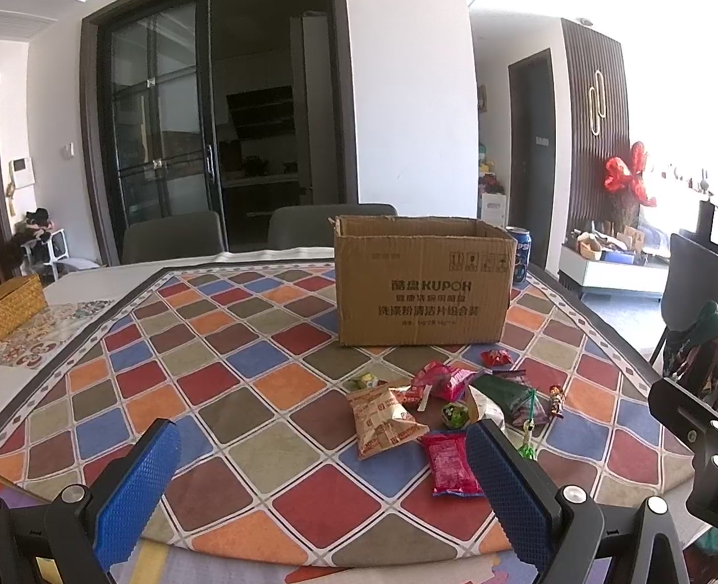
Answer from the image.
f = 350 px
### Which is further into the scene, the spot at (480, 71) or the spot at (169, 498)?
The spot at (480, 71)

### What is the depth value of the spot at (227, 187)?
339.7 cm

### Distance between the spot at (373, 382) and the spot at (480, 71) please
457.8 cm

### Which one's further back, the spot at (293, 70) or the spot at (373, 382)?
The spot at (293, 70)

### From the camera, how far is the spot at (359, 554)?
19.1 cm

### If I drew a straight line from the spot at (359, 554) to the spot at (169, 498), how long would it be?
16.8 cm

